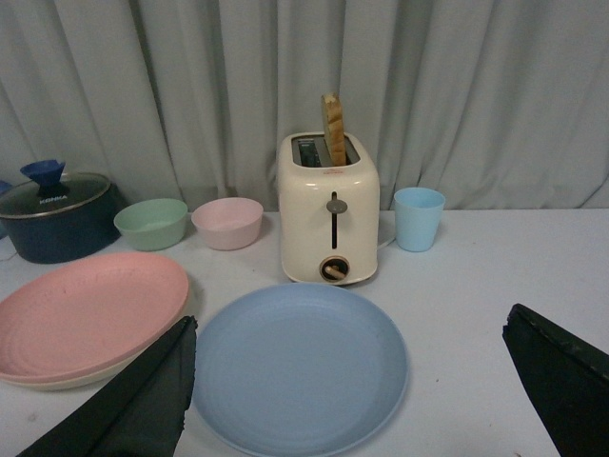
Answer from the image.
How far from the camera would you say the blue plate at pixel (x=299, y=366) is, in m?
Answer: About 0.406 metres.
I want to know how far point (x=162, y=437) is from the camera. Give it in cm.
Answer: About 8.4 centimetres.
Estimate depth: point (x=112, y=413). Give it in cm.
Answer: About 7.0 centimetres.
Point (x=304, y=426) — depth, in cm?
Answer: About 34.6 centimetres.
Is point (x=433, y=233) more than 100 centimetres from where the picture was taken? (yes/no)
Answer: No.
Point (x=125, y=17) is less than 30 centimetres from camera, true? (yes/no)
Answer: No.
